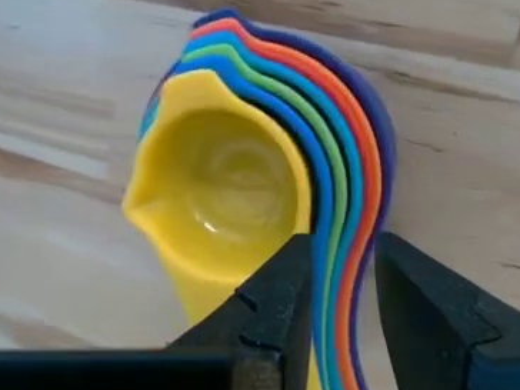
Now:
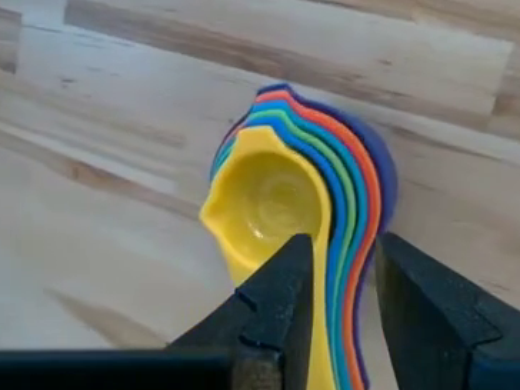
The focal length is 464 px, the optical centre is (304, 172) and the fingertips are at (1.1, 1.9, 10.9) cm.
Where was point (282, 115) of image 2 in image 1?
[228, 52]
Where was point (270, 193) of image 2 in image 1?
[223, 168]
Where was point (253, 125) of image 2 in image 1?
[188, 70]
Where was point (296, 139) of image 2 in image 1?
[253, 87]
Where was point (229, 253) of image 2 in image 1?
[165, 255]
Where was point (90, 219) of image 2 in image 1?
[5, 215]
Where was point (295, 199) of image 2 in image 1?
[258, 174]
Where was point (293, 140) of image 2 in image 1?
[249, 89]
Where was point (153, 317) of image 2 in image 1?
[97, 332]
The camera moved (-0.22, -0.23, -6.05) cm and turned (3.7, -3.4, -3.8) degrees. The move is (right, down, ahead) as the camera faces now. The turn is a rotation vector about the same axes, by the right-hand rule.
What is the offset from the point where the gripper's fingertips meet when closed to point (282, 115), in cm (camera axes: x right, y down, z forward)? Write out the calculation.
Same point in image 1: (228, 52)
Lens distortion: small
With the camera's turn undone = (228, 52) rotated by (-3.7, 3.4, 3.8) degrees = (264, 80)
Parallax in y = 80 − 115 = -35 px
Pixels from centre = 80 − 172 = -92 px
Depth = (focal length × move down − pixels from centre × move ahead) ÷ parallax = (464 × (-0.23) − (-92) × (-6.05)) ÷ (-35) = (-106.72 − 556.6) ÷ (-35) = -663.32 ÷ (-35) = 19.0 cm
Right of the camera = (x − centre x) × depth ÷ focal length = (282 − 304) × 19.0 ÷ 464 = -0.9 cm
Down from the camera = (y − centre y) × depth ÷ focal length = (115 − 172) × 19.0 ÷ 464 = -2.3 cm
From the fingertips = (right, down, depth) − fingertips = (-0.9, -2.3, 19.0) − (1.1, 1.9, 10.9) = (-2.0, -4.2, 8.1) cm
Between the fingers? no
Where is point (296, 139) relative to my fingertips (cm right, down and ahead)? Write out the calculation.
Same point in image 1: (253, 87)
Lens distortion: small
With the camera's turn undone = (253, 87) rotated by (-3.7, 3.4, 3.8) degrees = (286, 116)
Parallax in y = 116 − 139 = -23 px
Pixels from centre = 116 − 172 = -56 px
Depth = (focal length × move down − pixels from centre × move ahead) ÷ parallax = (464 × (-0.23) − (-56) × (-6.05)) ÷ (-23) = (-106.72 − 338.8) ÷ (-23) = -445.52 ÷ (-23) = 19.4 cm
Right of the camera = (x − centre x) × depth ÷ focal length = (296 − 304) × 19.4 ÷ 464 = -0.3 cm
Down from the camera = (y − centre y) × depth ÷ focal length = (139 − 172) × 19.4 ÷ 464 = -1.4 cm
From the fingertips = (right, down, depth) − fingertips = (-0.3, -1.4, 19.4) − (1.1, 1.9, 10.9) = (-1.4, -3.3, 8.5) cm
Between the fingers? no
